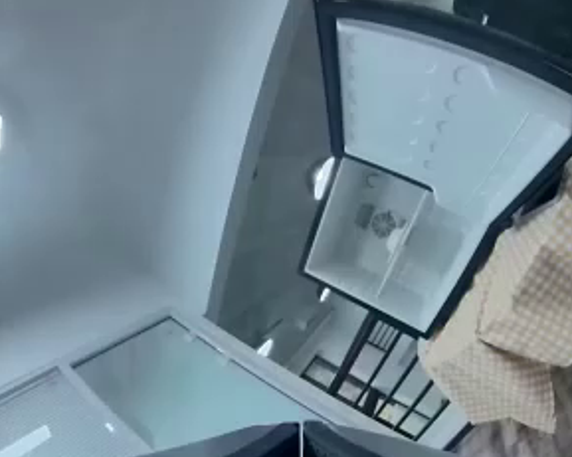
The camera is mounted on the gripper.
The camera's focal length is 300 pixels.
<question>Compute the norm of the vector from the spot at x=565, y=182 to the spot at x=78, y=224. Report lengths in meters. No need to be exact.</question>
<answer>Approximately 2.96 meters.</answer>
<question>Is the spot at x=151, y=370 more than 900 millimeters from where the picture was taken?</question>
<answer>yes</answer>
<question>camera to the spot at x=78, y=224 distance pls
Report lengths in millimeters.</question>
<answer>About 2318 millimeters from the camera.</answer>
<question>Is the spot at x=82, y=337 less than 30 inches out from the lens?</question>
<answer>no</answer>
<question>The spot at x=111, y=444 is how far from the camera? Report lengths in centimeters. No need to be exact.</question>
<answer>Depth: 133 centimeters.</answer>
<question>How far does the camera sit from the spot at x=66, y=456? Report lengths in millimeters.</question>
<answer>1196 millimeters.</answer>
